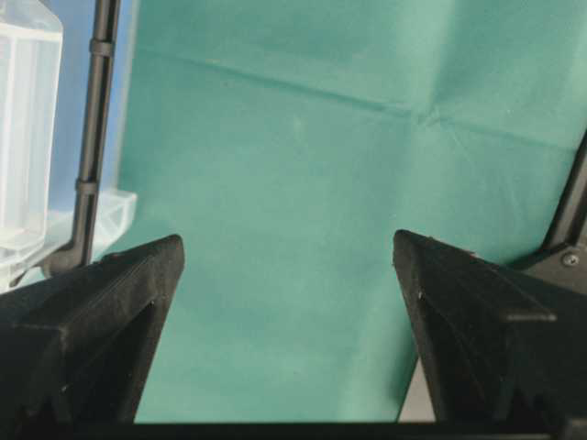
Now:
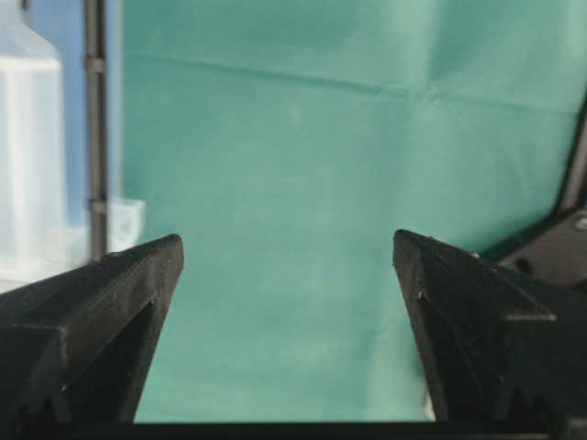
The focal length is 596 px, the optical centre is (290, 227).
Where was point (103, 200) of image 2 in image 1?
[93, 181]
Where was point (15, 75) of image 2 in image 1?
[16, 41]
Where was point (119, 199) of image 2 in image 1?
[113, 189]
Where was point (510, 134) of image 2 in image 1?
[507, 165]
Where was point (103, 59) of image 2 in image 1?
[111, 43]
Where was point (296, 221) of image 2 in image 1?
[288, 230]
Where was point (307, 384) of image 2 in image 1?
[283, 397]
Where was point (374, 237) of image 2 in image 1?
[364, 255]
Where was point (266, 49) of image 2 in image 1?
[275, 57]
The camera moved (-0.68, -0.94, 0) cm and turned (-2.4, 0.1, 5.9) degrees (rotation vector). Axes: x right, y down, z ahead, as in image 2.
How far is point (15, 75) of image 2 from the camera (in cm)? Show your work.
Match in image 1: (16, 41)
Lens distortion: small
Corrected for the turn = (16, 41) rotated by (2.4, -0.1, -5.9) degrees = (-8, 43)
Shift in y = 43 − 75 = -32 px
Pixels from centre = 43 − 227 = -184 px
Depth = (focal length × move down − pixels from centre × move ahead) ÷ shift = (596 × (-0.94) − (-184) × 0) ÷ (-32) = (-560.24 − 0) ÷ (-32) = -560.24 ÷ (-32) = 17.5 cm
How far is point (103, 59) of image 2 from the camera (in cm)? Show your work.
Match in image 1: (111, 43)
Lens distortion: small
Corrected for the turn = (111, 43) rotated by (2.4, -0.1, -5.9) degrees = (88, 35)
Shift in y = 35 − 59 = -24 px
Pixels from centre = 35 − 227 = -192 px
Depth = (focal length × move down − pixels from centre × move ahead) ÷ shift = (596 × (-0.94) − (-192) × 0) ÷ (-24) = (-560.24 − 0) ÷ (-24) = -560.24 ÷ (-24) = 23.3 cm
